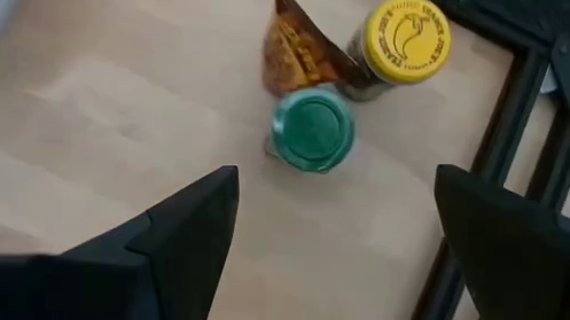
Q: Gripper-to-packet alignment offset, please. Give it in inches.
A: 0.4 inches to the left / 0.4 inches up
Q: Gripper needs to go left or right to reach the lid @ [407, 29]?
A) left
B) right
A: B)
Q: Estimate the vertical offset, in the gripper's frame, from the end-effector axis to the lid @ [407, 29].
A) 1.1 inches up
B) 1.1 inches down
A: A)
Q: How far is the lid @ [407, 29] beyond where the jaws currently end, along the gripper axis?
A) 2.3 inches
B) 4.3 inches
A: B)
Q: What's the depth to the packet?
A) 8.2 inches
B) 4.1 inches
A: A)
